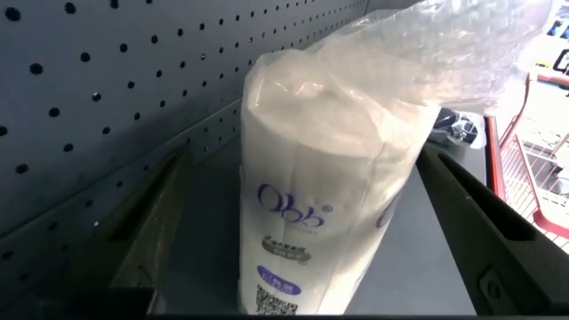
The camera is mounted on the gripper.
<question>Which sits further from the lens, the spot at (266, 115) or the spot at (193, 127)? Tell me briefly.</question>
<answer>The spot at (193, 127) is farther.</answer>
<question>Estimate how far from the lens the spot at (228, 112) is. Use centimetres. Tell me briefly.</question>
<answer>It's about 32.6 centimetres away.</answer>
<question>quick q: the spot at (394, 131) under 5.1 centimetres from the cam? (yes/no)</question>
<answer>no</answer>
